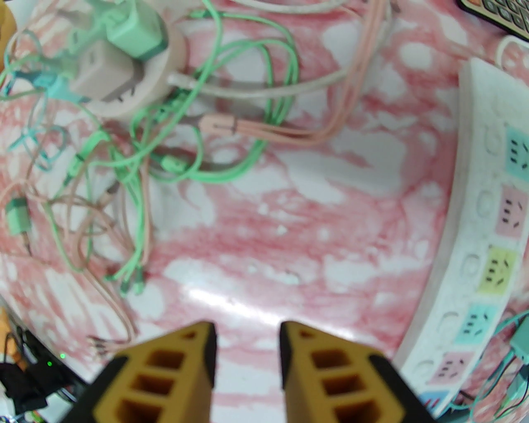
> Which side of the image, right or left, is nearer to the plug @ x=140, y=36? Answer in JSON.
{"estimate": "left"}
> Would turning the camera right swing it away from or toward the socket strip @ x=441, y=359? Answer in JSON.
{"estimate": "toward"}
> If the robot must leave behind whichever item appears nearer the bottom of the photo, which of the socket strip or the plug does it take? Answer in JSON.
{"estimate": "the plug"}
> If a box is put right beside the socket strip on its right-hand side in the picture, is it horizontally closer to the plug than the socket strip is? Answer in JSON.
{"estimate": "no"}
